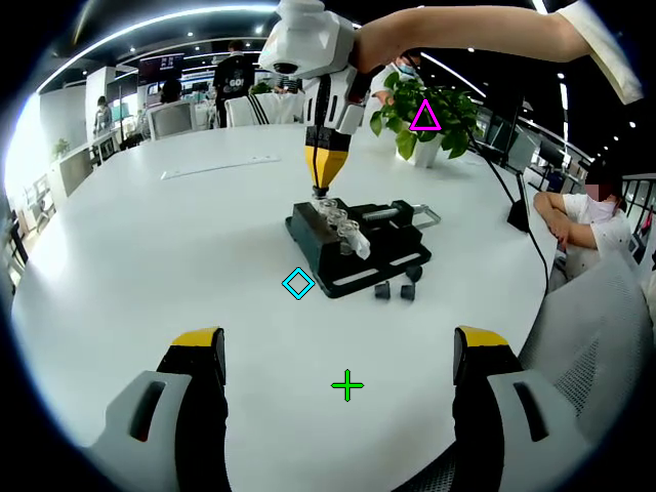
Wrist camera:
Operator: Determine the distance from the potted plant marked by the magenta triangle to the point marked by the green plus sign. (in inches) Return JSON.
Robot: {"estimate_in": 25.8}
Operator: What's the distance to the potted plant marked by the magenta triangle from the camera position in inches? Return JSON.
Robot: {"estimate_in": 20.3}
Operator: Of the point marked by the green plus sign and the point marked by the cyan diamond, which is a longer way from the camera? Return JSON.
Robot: {"estimate": "point marked by the cyan diamond"}
